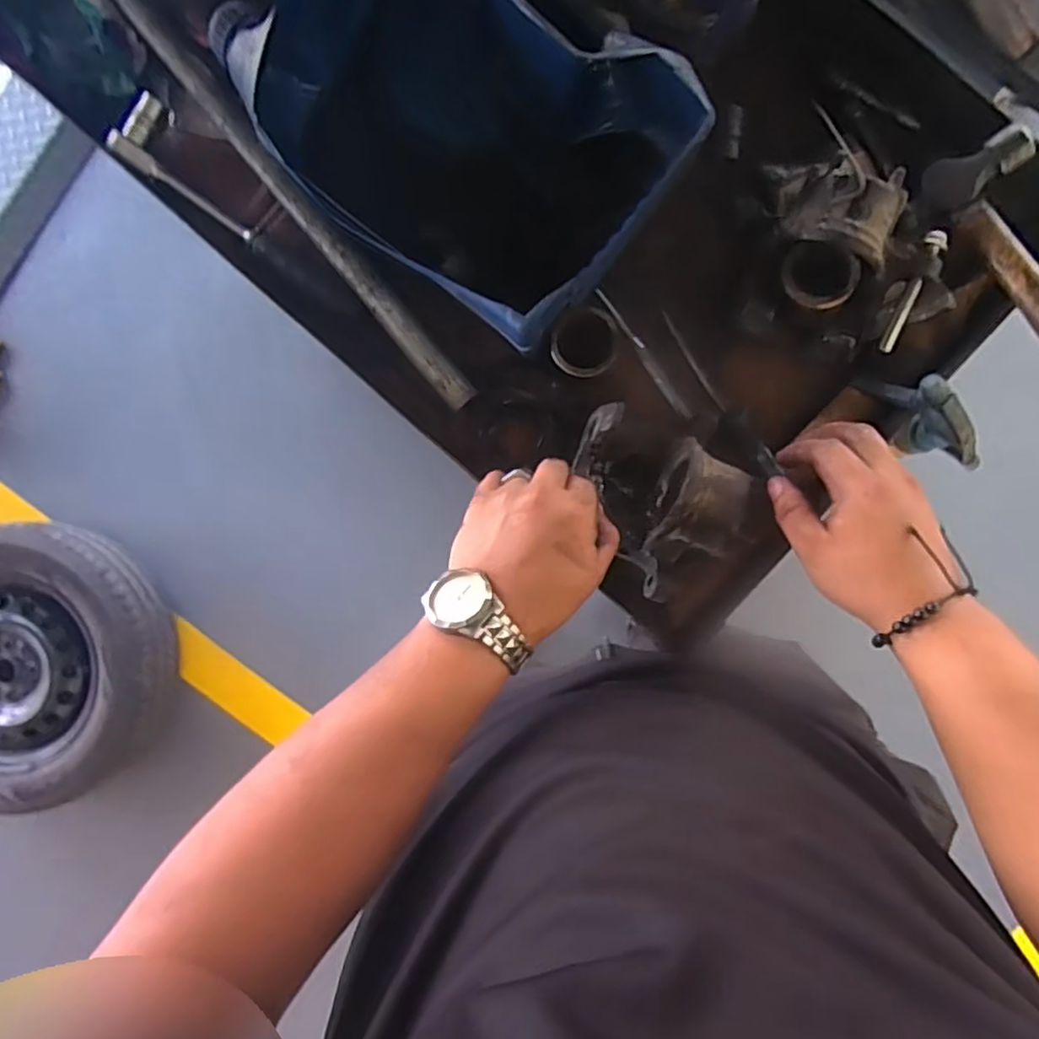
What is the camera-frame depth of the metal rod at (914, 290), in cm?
46.5
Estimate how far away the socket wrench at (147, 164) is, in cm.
50.8
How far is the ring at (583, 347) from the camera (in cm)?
48.3
